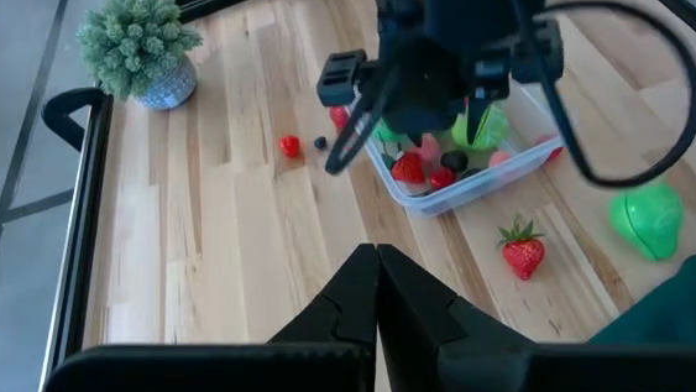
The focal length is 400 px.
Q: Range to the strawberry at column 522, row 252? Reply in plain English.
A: 13.0 in, roughly.
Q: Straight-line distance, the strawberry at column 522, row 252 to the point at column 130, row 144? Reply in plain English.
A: Close to 20.2 in.
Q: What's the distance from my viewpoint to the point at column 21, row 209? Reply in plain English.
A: Roughly 74.0 in from the viewpoint.
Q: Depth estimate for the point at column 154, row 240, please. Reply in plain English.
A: The point at column 154, row 240 sits about 18.0 in away.
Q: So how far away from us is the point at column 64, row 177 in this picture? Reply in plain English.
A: It's 75.7 in away.
